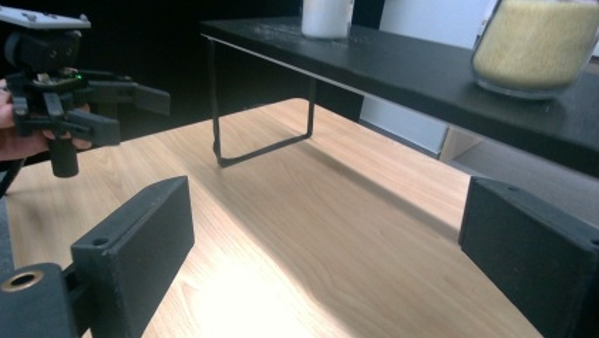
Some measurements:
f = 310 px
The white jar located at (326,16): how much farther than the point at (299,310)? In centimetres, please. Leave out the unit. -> 6.3
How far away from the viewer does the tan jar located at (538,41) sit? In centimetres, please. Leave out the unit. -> 22.9
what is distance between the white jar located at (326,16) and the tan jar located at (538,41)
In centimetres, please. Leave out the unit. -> 26.2
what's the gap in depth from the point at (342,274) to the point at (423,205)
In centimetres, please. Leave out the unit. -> 13.6
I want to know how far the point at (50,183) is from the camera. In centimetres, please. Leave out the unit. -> 52.4
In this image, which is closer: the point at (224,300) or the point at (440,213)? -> point at (224,300)
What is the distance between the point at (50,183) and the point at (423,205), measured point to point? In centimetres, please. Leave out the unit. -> 64.4
